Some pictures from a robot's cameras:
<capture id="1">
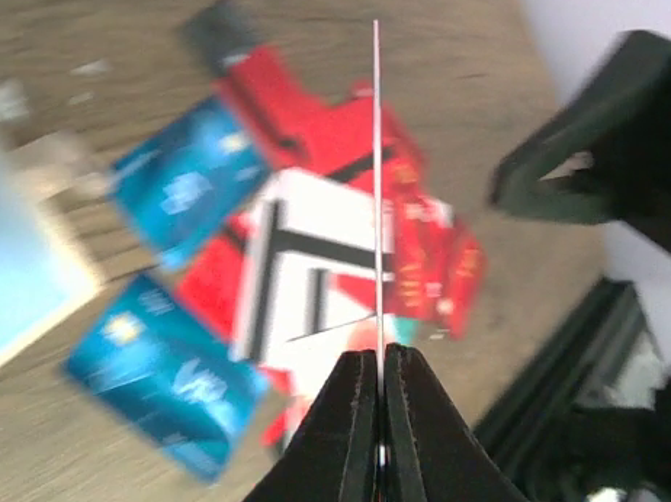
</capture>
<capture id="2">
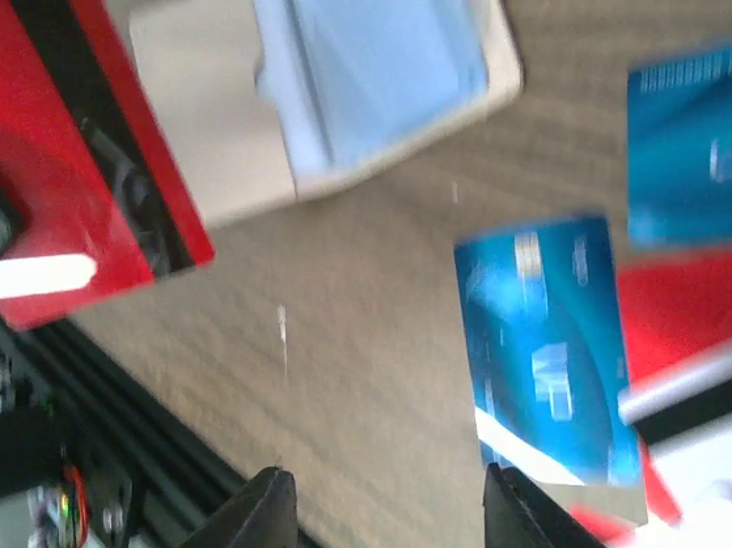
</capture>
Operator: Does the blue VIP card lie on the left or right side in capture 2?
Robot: right
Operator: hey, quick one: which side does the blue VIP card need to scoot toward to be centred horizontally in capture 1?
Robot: right
